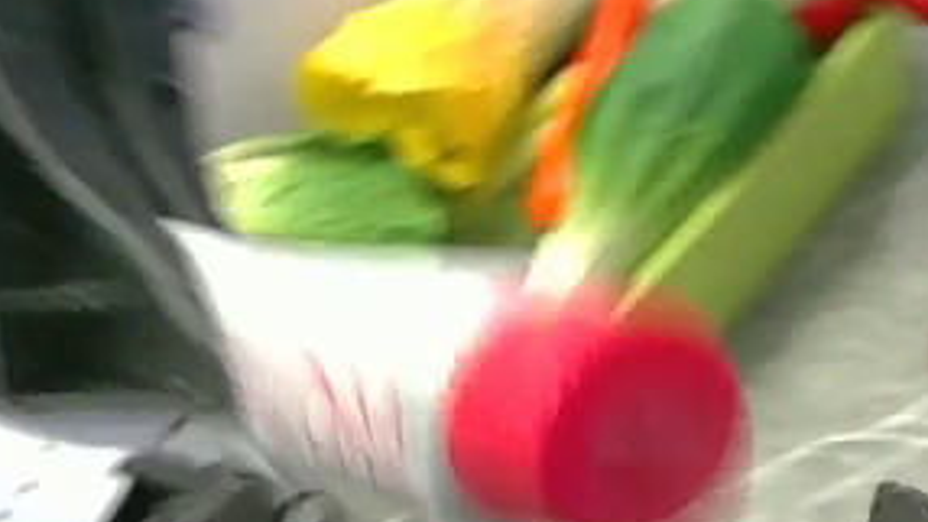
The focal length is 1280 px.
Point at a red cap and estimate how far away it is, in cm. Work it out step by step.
Position in the image: (595, 419)
Opposite edges: (451, 389), (741, 443)
Span in pixels = √((741 - 451)² + (443 - 389)²) = 295 px
True span ≈ 3.1 cm
Distance = focal length × true span / span in pixels = 1280 × 3.1 / 295 = 13.5 cm
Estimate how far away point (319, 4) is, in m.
0.77
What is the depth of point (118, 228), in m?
0.24
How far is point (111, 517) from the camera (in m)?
0.53
